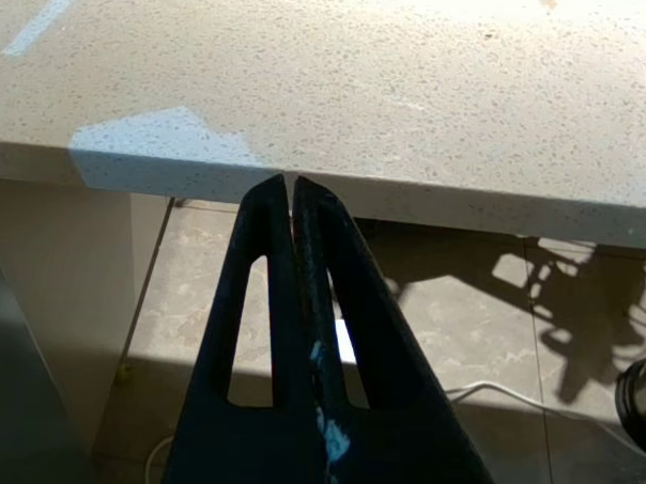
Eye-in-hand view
Prompt: is point (633, 9) closer than 40 in to the camera
A. Yes
B. No
Response: A

Prompt: distance from camera to point (103, 14)?
A. 10.0 in
B. 7.0 in
C. 14.1 in
D. 20.0 in
Response: D

Prompt: What's the distance to point (591, 59) from the camera position?
A. 9.4 in
B. 19.2 in
Response: B

Prompt: For this image, determine the depth of point (230, 146).
A. 24.5 in
B. 16.6 in
C. 11.3 in
Response: B

